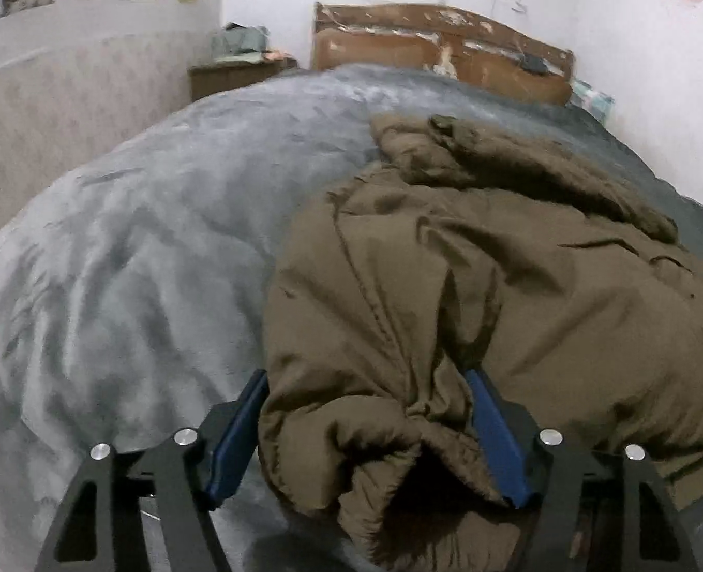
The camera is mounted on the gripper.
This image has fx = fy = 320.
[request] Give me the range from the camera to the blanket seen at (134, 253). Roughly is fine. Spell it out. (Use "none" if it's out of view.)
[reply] One hundred ninety-eight millimetres
